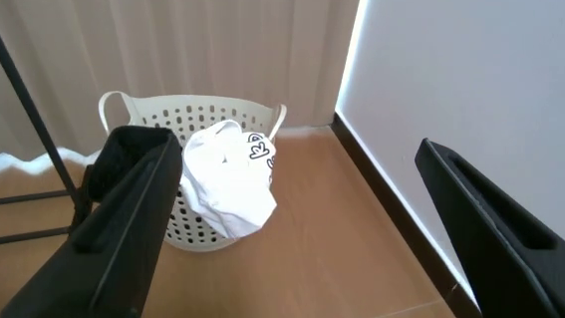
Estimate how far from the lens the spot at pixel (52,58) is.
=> I'd estimate 94.6 cm.
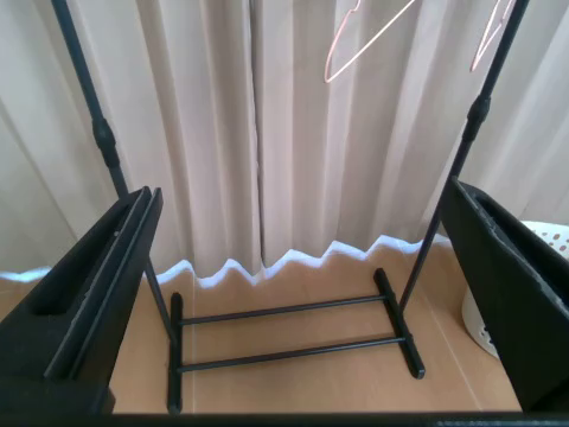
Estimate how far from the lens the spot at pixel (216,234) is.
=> I'd estimate 131.8 cm.
